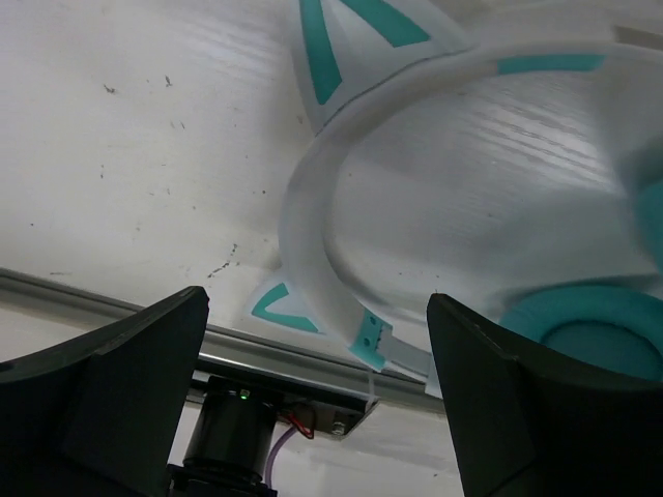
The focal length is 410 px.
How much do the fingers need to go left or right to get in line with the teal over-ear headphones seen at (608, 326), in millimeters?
133 to the right
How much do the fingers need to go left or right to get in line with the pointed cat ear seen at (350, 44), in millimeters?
11 to the right
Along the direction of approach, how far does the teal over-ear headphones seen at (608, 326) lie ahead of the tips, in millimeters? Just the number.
10
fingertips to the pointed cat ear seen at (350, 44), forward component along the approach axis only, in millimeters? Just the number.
31
